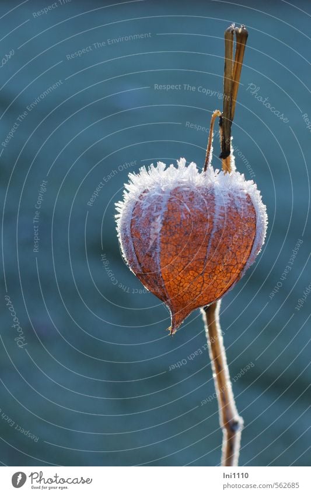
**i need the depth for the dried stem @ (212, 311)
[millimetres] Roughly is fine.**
307 mm.

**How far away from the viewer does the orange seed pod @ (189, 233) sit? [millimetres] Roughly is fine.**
277 mm.

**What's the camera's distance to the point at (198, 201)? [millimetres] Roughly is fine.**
275 mm.

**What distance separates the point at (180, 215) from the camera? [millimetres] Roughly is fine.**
274 mm.

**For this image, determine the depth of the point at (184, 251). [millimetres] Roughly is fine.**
279 mm.

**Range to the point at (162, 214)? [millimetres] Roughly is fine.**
273 mm.

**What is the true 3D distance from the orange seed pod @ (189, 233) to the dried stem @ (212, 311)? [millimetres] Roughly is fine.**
39 mm.

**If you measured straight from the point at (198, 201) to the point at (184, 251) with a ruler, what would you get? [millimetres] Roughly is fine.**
16 mm.

